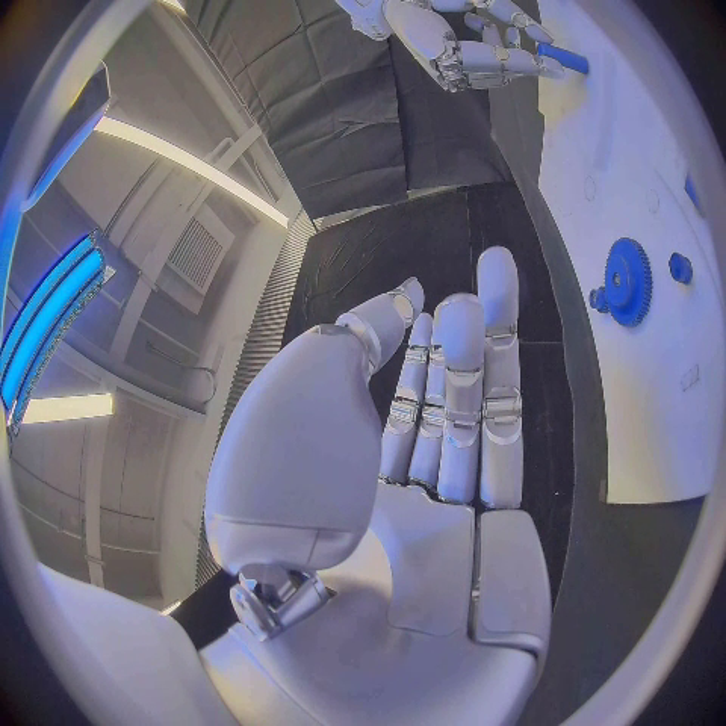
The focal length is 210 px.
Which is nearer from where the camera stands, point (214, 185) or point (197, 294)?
point (214, 185)

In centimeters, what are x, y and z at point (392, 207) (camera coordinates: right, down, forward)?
(15.9, -80.8, 116.3)

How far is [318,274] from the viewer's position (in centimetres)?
136.0

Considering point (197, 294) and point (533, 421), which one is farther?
point (197, 294)

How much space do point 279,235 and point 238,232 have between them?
1.536ft

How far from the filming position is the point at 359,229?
4.193ft

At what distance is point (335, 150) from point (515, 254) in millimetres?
998

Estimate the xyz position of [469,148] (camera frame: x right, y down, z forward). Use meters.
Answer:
(0.531, -0.904, 0.761)

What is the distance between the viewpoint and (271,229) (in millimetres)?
2002

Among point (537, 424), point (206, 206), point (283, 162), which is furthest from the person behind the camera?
point (206, 206)

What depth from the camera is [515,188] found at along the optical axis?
78.4 centimetres

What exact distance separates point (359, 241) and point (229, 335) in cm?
131.8

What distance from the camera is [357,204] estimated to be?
3.686ft

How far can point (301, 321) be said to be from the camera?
1303mm

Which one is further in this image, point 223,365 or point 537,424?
point 223,365

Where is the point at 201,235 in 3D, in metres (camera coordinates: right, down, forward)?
(-1.490, -0.939, 1.342)

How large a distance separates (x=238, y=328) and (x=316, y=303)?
935 mm

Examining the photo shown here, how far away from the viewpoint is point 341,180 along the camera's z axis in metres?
1.013

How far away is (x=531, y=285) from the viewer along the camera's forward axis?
674 mm

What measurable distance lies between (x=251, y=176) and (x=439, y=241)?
2.588m

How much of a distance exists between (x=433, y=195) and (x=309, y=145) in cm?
74.6

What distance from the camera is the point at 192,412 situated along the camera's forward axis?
128.1cm

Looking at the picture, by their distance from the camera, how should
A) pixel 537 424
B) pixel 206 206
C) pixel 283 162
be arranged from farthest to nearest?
pixel 206 206 > pixel 283 162 > pixel 537 424
